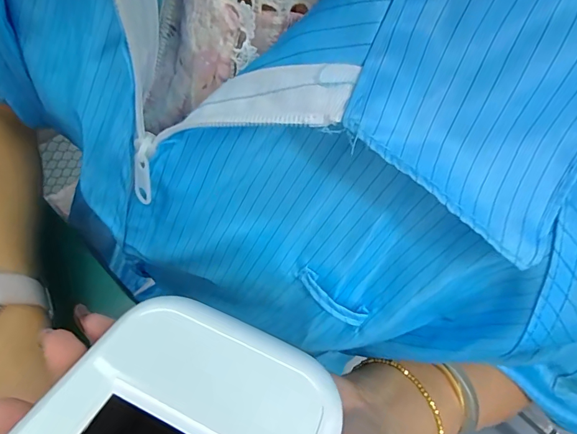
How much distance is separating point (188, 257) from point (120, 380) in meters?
0.10

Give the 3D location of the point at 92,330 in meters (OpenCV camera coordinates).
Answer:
(-0.077, 0.045, 0.144)

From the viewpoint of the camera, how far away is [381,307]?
0.18 metres

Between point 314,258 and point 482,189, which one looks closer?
point 482,189

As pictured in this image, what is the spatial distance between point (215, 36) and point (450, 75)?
84 millimetres

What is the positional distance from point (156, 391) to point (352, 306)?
10.2cm

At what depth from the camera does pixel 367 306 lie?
18.9cm

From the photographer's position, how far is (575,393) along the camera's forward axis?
268 millimetres

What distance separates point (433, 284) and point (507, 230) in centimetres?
4.2

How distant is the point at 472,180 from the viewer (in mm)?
131

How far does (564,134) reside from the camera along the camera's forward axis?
13.0cm

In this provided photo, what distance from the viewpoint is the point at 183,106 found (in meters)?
0.18

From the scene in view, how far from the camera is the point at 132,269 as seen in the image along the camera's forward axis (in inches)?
15.47

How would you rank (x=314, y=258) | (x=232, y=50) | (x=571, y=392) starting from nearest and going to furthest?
(x=232, y=50) → (x=314, y=258) → (x=571, y=392)

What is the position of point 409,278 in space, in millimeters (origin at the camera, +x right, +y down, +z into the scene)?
(49, 26, 172)

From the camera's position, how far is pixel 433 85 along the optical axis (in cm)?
12.7

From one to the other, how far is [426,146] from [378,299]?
81 mm

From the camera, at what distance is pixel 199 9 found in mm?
156

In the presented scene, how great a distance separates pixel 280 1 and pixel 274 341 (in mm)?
124

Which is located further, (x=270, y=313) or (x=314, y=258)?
(x=270, y=313)

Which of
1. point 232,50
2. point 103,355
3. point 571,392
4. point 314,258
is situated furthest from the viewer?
point 571,392

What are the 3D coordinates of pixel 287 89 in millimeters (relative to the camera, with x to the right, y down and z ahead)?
(-1, -38, 129)

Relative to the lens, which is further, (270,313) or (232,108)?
(270,313)
